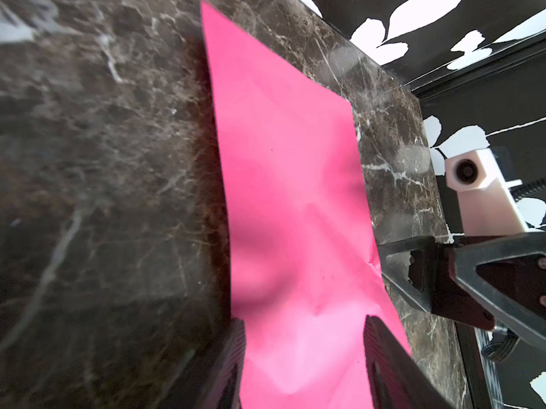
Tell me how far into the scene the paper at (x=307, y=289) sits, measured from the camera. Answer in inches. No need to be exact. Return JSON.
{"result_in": 5}

